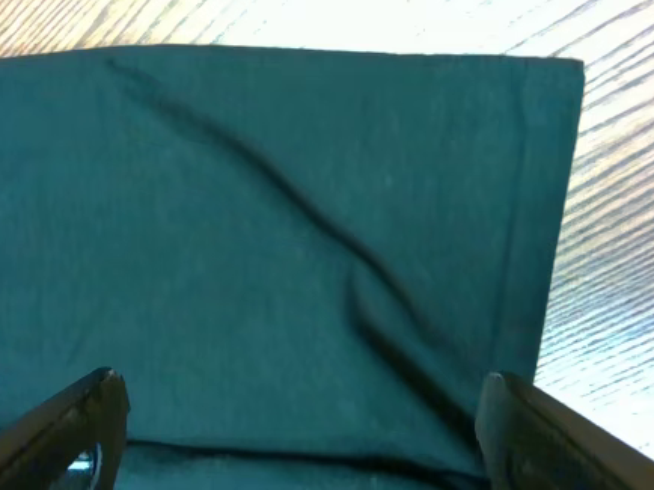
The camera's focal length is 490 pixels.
- approach-axis distance from the jaw tips to the fabric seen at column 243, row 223: 14.7cm
- the fabric offset from gripper (L/R): 3.0cm to the left
